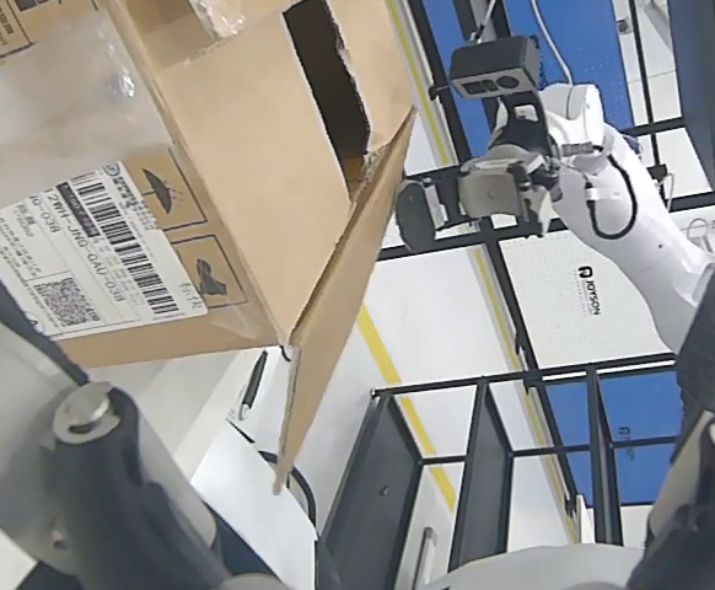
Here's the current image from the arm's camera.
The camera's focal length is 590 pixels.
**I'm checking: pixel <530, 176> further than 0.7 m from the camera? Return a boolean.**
false

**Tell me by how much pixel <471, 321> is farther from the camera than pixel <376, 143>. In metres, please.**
2.71 m

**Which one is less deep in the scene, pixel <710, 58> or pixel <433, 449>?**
pixel <710, 58>

